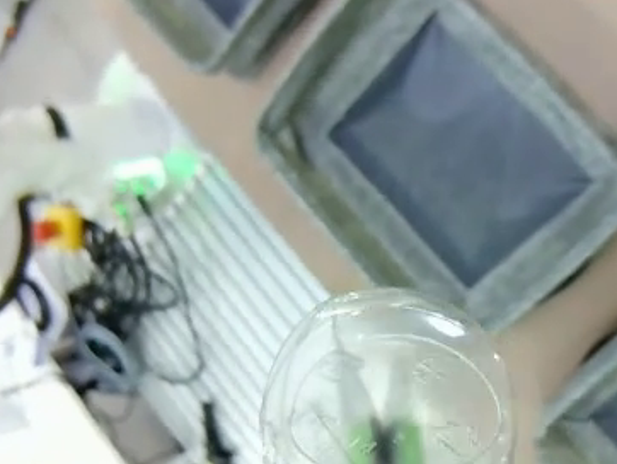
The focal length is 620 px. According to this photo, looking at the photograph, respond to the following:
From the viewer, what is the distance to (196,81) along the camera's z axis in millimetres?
697

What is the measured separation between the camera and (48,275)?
1113 mm

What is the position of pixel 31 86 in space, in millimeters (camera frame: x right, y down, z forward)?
(-1068, -578, 2222)

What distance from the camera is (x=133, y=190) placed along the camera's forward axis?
908 millimetres

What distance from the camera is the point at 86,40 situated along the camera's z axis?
2.027 metres

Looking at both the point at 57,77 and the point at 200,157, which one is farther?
the point at 57,77

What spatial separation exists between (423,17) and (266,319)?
1.604ft

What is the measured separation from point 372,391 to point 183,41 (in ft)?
1.924

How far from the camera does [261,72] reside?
649mm

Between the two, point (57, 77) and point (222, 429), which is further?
point (57, 77)

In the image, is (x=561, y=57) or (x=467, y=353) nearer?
(x=467, y=353)

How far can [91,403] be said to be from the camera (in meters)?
1.041

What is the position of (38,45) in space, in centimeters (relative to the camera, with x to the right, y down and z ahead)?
(-103.2, -72.6, 217.7)

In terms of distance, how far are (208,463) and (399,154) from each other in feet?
2.113

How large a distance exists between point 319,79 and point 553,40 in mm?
217

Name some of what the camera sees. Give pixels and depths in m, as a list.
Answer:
- crumpled plastic cup (387, 394): 0.106 m

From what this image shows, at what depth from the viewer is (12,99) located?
2.303m

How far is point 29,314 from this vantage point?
1062 millimetres
